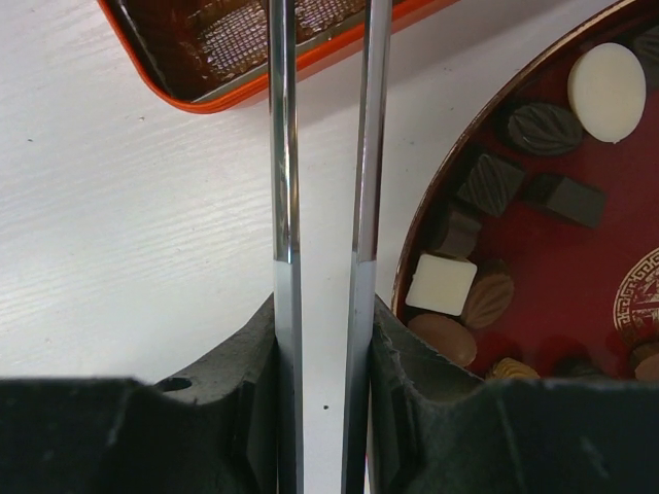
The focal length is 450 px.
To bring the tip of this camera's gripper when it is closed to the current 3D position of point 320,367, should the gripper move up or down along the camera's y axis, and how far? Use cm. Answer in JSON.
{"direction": "down", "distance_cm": 5.1}

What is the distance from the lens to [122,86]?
0.205 meters

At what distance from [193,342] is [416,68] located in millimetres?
183

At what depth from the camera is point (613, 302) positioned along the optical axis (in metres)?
0.225

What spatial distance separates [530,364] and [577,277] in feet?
0.176

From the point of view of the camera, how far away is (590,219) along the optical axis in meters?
0.186

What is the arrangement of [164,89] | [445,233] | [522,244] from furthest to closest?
[522,244] > [445,233] > [164,89]

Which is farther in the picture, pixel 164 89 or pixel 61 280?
pixel 61 280

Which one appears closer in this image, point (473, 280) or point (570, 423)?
point (570, 423)

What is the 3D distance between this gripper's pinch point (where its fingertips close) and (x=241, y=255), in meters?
0.093

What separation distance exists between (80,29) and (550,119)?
0.208m

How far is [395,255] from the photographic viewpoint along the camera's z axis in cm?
22.6

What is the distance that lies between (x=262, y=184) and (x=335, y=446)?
16.4cm

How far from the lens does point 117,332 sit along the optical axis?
0.816 feet

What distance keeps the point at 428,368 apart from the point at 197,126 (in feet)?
0.559

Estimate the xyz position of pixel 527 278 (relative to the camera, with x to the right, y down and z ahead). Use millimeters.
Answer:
(99, 16, 222)

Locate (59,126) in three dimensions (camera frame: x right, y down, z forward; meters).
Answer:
(-0.130, -0.058, 0.212)

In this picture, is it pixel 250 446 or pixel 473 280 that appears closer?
pixel 250 446

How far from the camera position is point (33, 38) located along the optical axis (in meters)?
0.199

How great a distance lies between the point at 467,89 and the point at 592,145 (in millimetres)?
62

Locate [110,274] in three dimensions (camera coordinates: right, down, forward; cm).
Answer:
(-11.7, 1.5, 23.7)

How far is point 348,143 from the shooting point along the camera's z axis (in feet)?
0.686

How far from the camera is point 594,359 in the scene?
0.775ft

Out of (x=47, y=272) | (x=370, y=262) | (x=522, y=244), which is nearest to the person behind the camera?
(x=370, y=262)

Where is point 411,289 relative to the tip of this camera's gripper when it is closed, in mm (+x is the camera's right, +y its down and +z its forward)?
(40, 3, 61)

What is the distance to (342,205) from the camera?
219mm

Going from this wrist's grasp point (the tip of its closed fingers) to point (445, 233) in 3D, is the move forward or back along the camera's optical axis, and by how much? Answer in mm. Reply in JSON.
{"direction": "forward", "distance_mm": 46}
